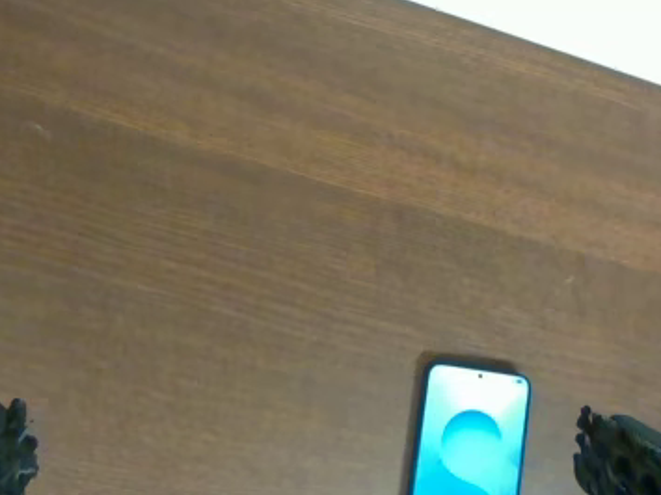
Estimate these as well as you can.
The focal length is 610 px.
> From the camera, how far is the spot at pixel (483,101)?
Approx. 449 mm
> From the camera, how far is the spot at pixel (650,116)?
Approx. 479 mm
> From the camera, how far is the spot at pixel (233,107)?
Approx. 410 mm
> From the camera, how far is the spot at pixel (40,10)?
Approx. 388 mm
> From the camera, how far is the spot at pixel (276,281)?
Approx. 404 mm
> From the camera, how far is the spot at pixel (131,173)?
Approx. 391 mm
